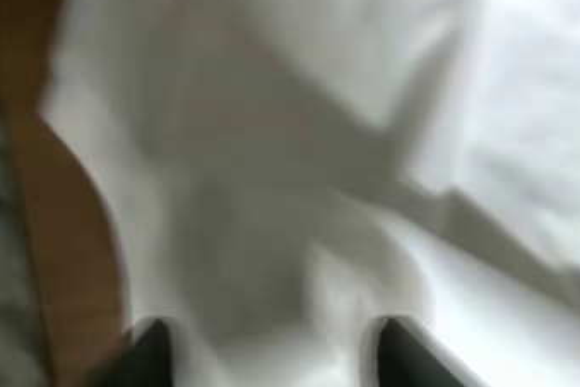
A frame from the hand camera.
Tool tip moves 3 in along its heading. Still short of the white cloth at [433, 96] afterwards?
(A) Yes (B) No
A
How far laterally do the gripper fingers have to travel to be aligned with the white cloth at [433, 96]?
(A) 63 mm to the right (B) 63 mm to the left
A
